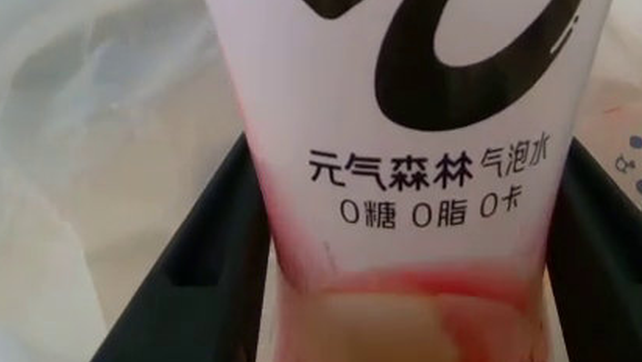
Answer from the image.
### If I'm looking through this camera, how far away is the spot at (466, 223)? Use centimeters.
Roughly 7.8 centimeters.

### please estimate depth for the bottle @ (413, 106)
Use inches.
2.6 inches, roughly.

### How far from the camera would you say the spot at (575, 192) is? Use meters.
About 0.093 meters.

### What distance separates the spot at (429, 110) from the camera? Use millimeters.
67 millimeters.

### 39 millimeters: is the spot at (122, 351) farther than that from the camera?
Yes

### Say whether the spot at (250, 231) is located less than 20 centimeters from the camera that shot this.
Yes

